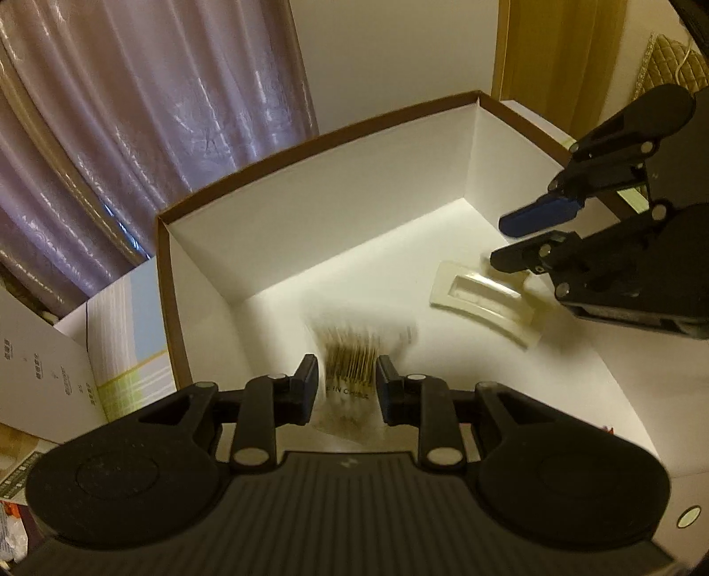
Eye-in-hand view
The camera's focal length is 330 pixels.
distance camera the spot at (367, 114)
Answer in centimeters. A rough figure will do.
~78 cm.
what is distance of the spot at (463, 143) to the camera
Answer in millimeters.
~233 mm.
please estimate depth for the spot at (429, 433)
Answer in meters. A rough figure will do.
~0.07 m.
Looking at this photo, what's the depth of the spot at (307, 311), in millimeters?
~250 mm.
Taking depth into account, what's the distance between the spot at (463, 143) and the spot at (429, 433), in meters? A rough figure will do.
~0.23 m.
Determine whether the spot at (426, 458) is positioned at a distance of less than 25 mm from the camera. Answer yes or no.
No.
